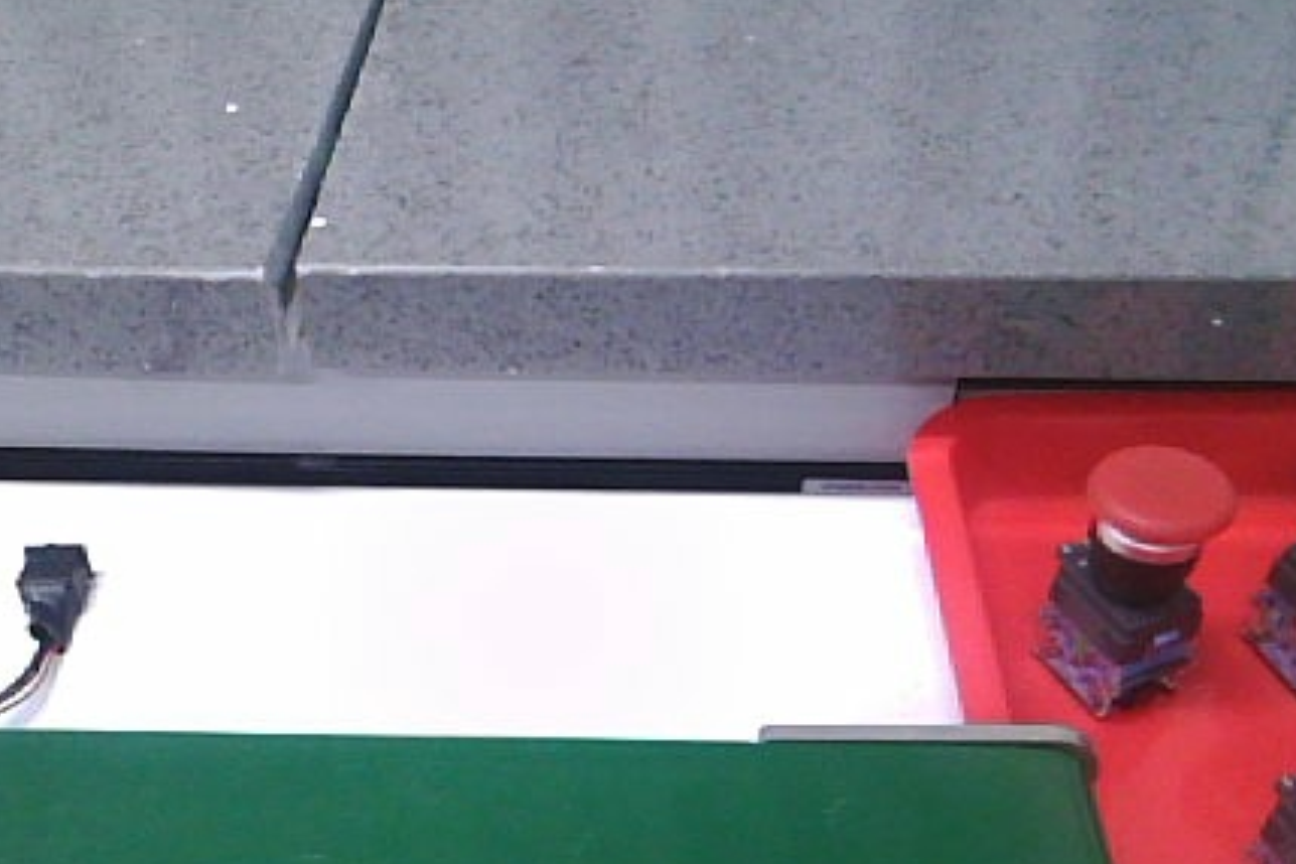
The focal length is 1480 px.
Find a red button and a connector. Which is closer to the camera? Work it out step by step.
Red button: at (1161, 496), depth: about 40.0 cm
Connector: at (55, 587), depth: about 48.7 cm
Comparison: 40.0 < 48.7
Closer to the camera: red button
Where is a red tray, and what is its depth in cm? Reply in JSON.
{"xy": [1188, 762], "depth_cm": 43.1}
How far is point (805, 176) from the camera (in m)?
0.49
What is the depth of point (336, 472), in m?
0.54
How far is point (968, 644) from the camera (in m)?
0.43
